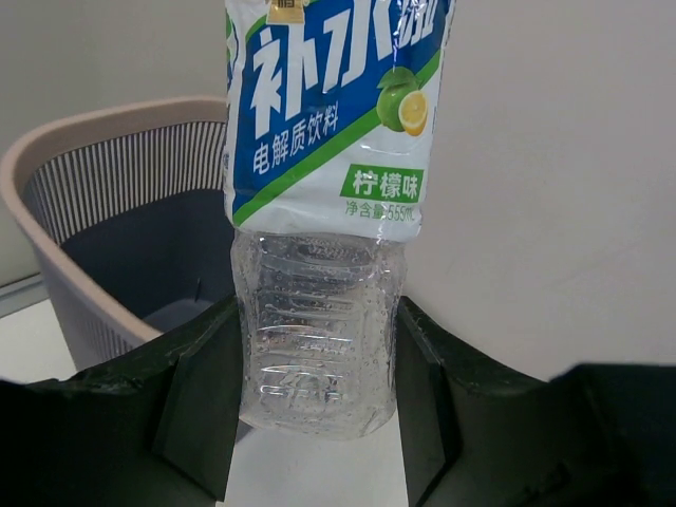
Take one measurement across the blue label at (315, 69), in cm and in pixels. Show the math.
Real span ≈ 2.9 cm
Edges: (283, 26), (354, 121)
Span in the image = √((354 − 283)² + (121 − 26)²) = 119 px
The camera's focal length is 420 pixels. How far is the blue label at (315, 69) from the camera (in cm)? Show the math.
Depth = focal length × real span / span in the image = 420 × 2.9 / 119 = 10.2 cm
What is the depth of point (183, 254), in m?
0.503
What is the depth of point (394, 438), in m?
0.557
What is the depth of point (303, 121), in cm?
10.6
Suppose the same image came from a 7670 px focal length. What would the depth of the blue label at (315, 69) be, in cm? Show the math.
Depth = focal length × real span / span in the image = 7670 × 2.9 / 119 = 186.9 cm
